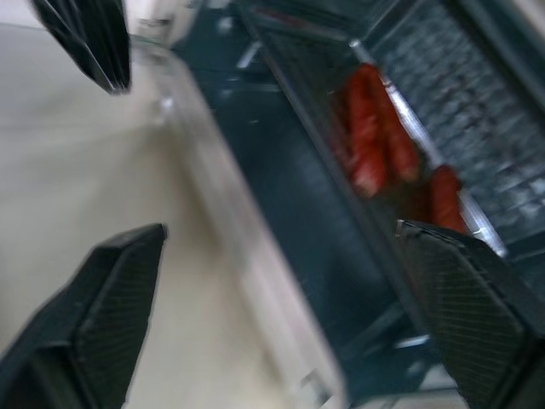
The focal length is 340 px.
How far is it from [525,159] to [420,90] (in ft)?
0.356

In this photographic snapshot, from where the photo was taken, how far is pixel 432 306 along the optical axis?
83 millimetres

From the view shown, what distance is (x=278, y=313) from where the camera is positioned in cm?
17.9

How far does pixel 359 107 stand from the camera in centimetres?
22.8

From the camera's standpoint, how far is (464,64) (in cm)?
28.9

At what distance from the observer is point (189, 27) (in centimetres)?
21.7

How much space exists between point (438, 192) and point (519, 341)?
0.202 meters

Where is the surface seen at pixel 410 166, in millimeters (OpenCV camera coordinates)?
(96, -25, 226)

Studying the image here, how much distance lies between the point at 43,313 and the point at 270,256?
0.433 ft

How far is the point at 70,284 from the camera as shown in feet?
0.217

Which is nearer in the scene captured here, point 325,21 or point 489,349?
point 489,349

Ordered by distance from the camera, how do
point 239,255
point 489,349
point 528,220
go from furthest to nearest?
1. point 528,220
2. point 239,255
3. point 489,349

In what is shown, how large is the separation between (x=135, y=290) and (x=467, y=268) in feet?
0.242

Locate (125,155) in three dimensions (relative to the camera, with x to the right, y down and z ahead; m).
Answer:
(-0.099, -0.034, 0.233)

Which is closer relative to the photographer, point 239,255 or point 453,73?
point 239,255

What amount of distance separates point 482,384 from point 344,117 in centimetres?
19.4

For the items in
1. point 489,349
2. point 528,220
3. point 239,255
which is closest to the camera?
point 489,349

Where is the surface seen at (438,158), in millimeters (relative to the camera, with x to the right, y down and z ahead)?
(159, -43, 311)

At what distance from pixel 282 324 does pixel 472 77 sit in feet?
0.874

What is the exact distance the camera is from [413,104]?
0.324 m

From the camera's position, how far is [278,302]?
0.589ft

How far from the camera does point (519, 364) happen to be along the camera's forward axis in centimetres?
5.8
